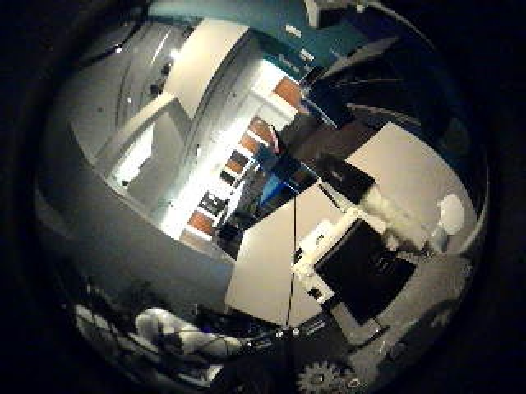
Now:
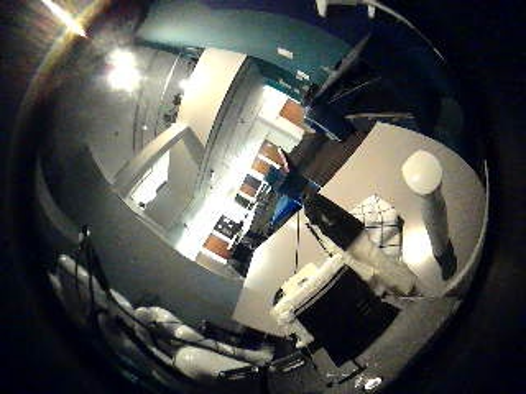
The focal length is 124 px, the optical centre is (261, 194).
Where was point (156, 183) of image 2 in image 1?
[139, 158]
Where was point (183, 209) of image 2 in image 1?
[167, 185]
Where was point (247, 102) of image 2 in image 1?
[241, 75]
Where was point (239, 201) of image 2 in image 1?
[224, 177]
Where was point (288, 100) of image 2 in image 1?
[285, 78]
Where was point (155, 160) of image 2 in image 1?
[139, 134]
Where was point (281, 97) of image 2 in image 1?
[279, 74]
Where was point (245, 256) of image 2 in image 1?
[232, 235]
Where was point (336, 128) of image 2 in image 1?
[335, 115]
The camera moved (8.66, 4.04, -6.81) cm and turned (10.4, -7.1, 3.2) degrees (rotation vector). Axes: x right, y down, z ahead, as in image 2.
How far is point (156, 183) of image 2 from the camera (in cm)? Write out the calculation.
Match in image 1: (139, 158)
Lens distortion: too large to triangulate
Depth ≈ 388.2 cm
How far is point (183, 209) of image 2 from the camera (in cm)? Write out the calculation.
Match in image 1: (167, 185)
Lens distortion: too large to triangulate
Depth ≈ 380.8 cm
